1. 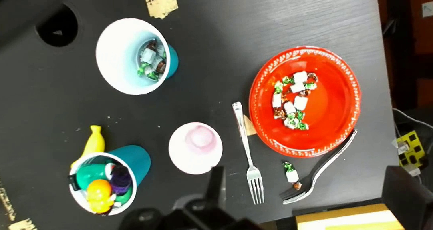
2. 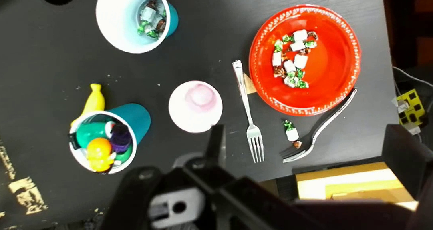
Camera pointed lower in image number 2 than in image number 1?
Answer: yes
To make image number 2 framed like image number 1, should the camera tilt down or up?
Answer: up
